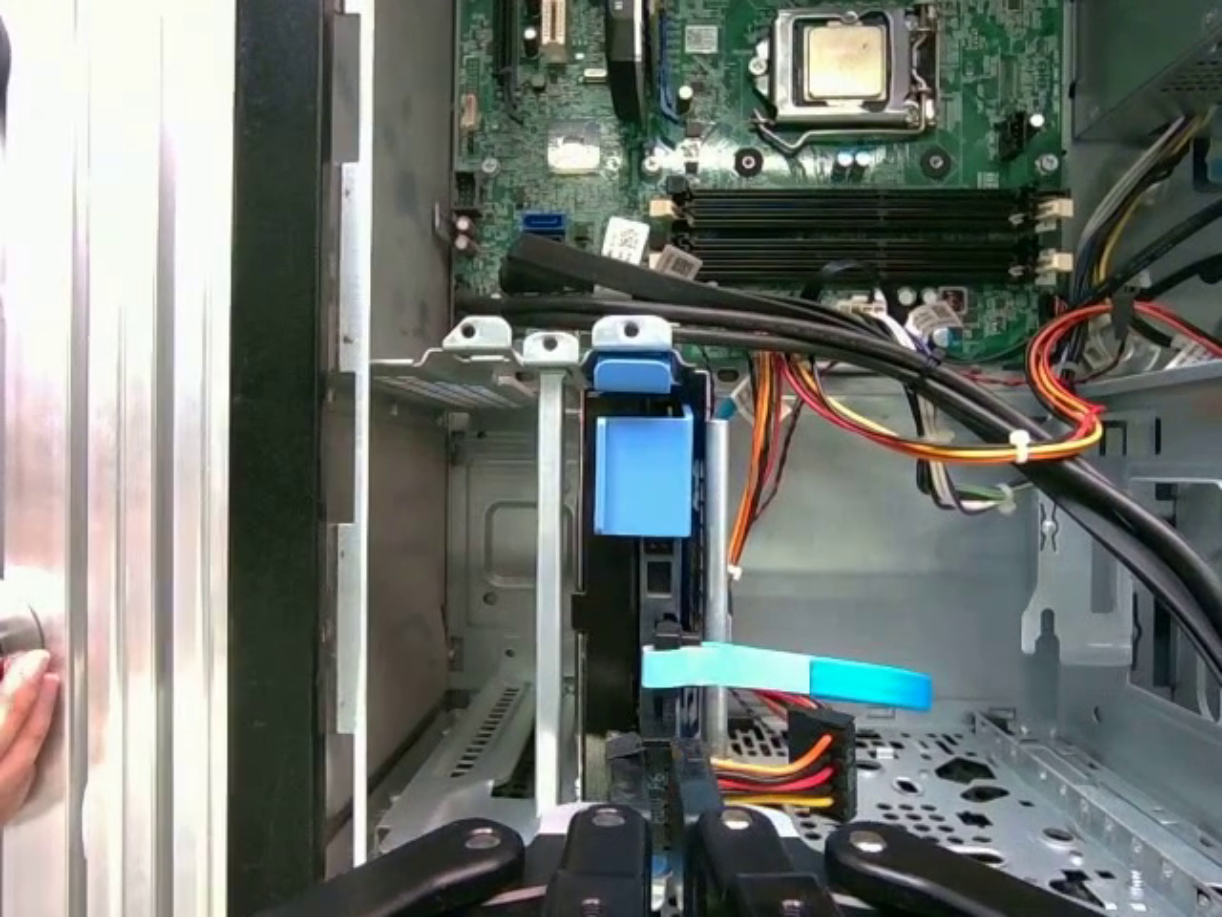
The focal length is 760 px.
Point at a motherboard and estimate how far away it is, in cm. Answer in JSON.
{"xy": [778, 144], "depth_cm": 30.6}
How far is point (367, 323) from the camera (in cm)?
16.1
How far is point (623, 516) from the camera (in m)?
0.17
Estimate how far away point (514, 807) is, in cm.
19.8
